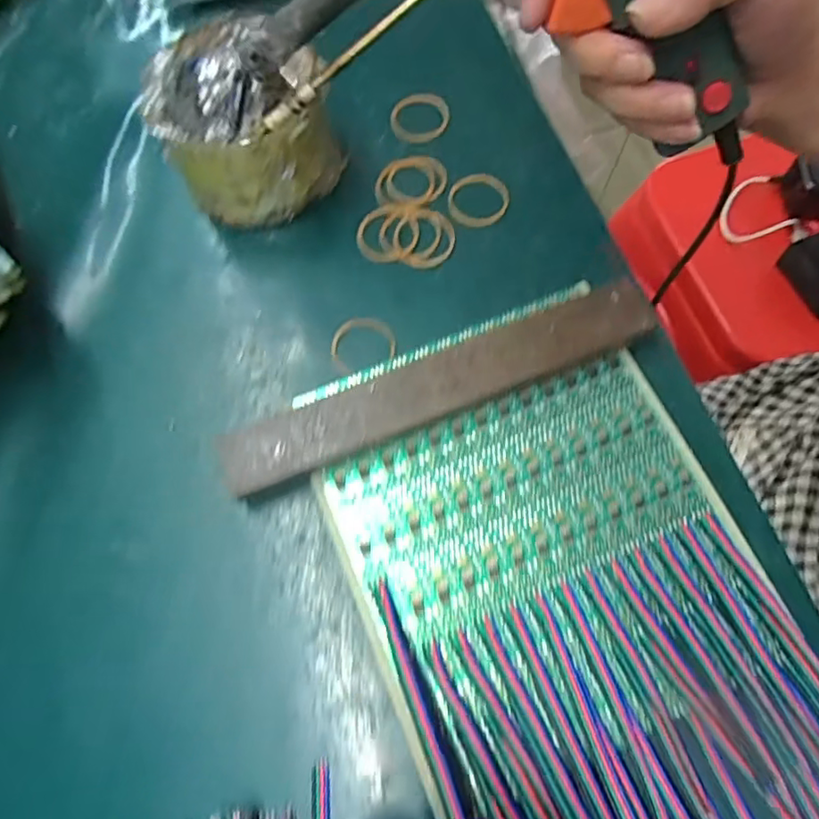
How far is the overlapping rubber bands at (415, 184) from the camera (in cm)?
32.8
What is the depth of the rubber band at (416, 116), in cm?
34.5
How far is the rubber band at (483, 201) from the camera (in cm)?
32.4
